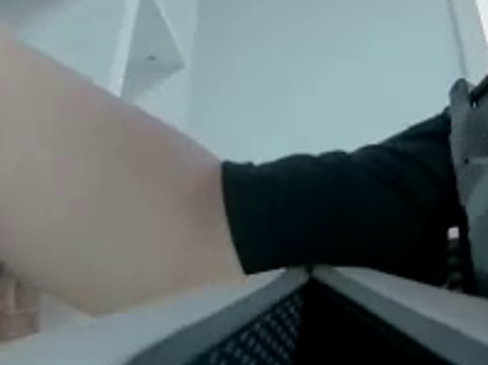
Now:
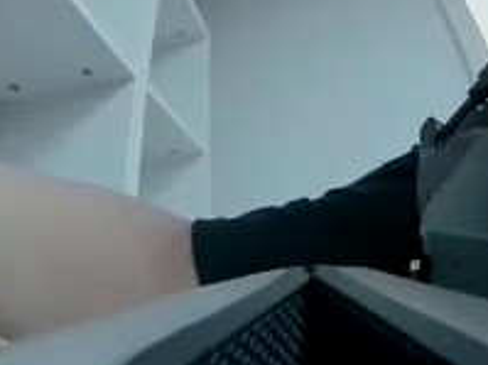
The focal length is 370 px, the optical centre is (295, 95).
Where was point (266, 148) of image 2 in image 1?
[243, 75]
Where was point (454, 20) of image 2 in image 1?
out of view
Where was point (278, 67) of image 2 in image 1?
out of view
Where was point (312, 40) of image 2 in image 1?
out of view
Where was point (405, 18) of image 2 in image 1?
out of view
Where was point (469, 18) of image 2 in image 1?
out of view
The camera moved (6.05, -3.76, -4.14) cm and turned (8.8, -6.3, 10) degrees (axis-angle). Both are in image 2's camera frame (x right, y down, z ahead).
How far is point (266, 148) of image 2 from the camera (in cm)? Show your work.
Match in image 1: (243, 75)
Lens distortion: small
Corrected for the turn = (243, 75) rotated by (-8.8, 6.3, -10) degrees = (286, 137)
Disparity in x = 286 − 266 = 20 px
Pixels from centre = 286 − 295 = -9 px
Depth = (focal length × move right − pixels from centre × move ahead) / disparity = (370 × 6.05 − (-9) × (-4.14)) / 20 = (2238.5 − 37.26) / 20 = 2201.24 / 20 = 110.1 cm
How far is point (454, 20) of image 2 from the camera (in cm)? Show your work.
Match in image 1: out of view, so can't triangulate
Depth ≈ 123.4 cm
